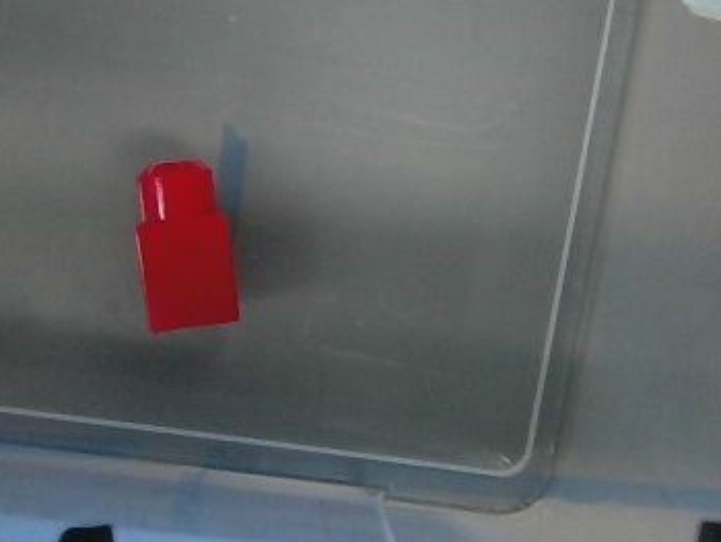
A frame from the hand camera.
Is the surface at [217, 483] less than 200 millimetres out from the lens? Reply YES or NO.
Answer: NO
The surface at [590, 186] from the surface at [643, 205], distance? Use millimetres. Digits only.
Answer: 24
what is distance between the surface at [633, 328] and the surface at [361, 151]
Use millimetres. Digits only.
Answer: 134
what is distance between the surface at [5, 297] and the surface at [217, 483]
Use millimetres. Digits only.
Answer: 105
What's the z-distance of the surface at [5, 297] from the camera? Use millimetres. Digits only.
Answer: 345
